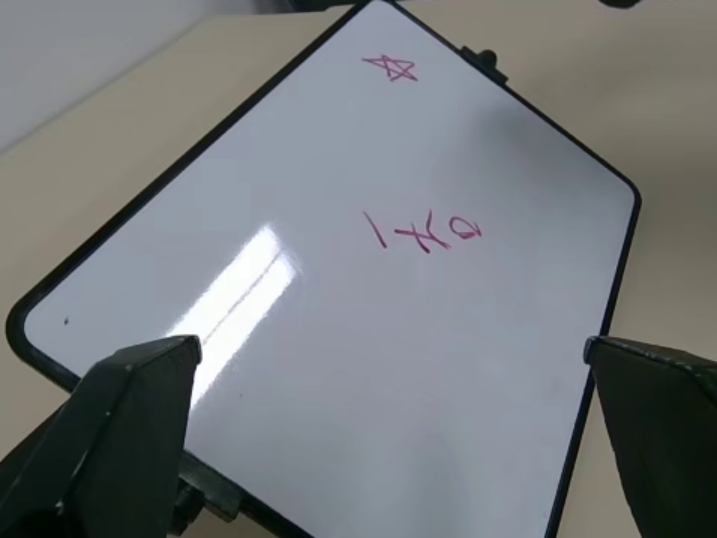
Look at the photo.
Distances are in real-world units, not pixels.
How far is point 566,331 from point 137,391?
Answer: About 23.0 centimeters
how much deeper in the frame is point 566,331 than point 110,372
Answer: About 19.4 centimeters
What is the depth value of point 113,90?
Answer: About 68.8 centimeters
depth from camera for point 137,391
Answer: About 7.4 centimeters
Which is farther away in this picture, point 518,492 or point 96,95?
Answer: Point 96,95
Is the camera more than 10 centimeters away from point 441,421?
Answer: Yes
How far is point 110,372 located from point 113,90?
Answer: About 69.8 centimeters
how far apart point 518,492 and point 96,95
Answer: About 65.9 centimeters
